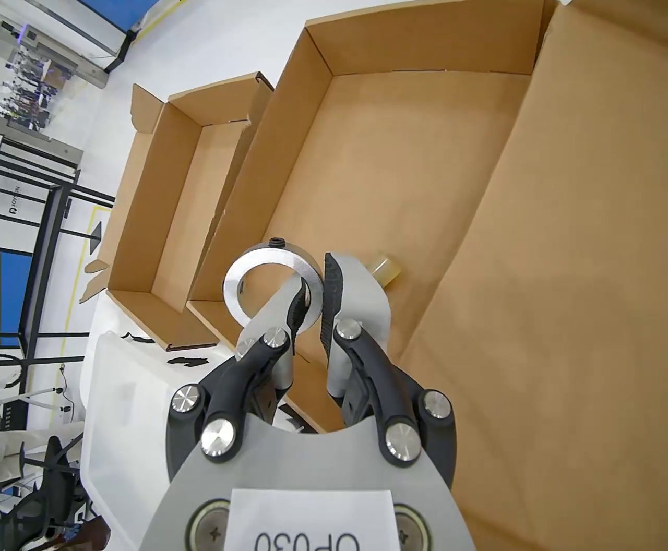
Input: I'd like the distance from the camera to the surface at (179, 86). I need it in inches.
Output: Somewhere near 80.4in.
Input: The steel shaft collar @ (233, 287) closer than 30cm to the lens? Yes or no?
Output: yes
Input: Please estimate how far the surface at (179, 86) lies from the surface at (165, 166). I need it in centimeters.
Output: Straight line: 232.7cm.
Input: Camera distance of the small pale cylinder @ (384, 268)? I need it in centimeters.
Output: Maybe 22.1cm.
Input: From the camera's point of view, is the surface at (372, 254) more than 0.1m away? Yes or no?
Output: yes
